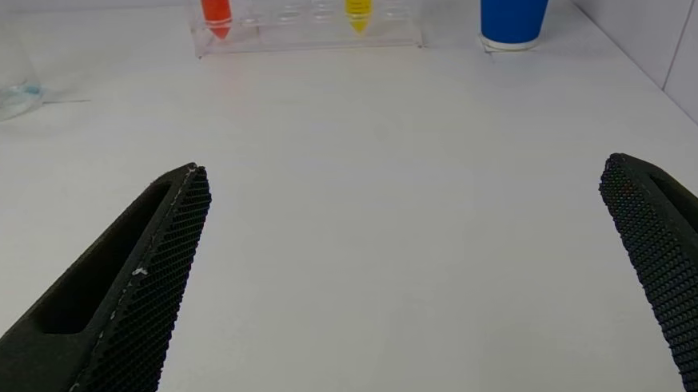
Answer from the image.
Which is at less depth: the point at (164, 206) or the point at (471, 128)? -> The point at (164, 206).
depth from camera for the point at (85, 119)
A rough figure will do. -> 46 centimetres.
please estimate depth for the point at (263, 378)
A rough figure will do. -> 24 centimetres.
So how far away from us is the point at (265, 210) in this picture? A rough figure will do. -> 34 centimetres.
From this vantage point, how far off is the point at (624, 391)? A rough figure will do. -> 23 centimetres.
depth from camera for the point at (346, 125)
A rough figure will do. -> 42 centimetres.
